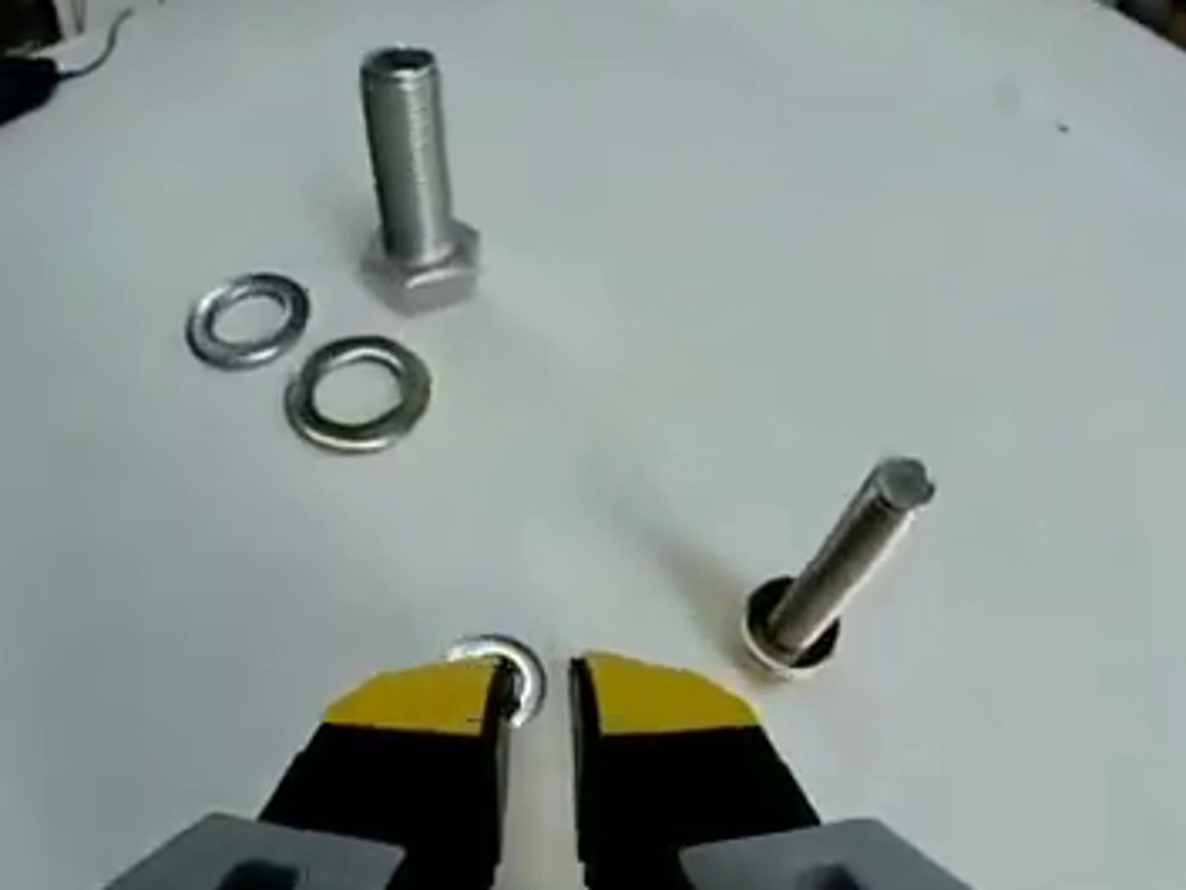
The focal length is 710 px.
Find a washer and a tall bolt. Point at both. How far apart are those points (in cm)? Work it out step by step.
Washer: pixel (367, 347), depth: about 17.8 cm
Tall bolt: pixel (418, 263), depth: about 18.4 cm
Gap in the image plane: about 2.5 cm
Depth gap = 18.4 - 17.8 = 0.6 cm
Distance = sqrt(gap in the image plane^2 + depth gap^2) = sqrt(2.5^2 + 0.6^2) = 2.6 cm
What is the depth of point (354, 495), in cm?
15.0
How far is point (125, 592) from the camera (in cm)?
13.1
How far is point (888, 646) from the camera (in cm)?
12.2
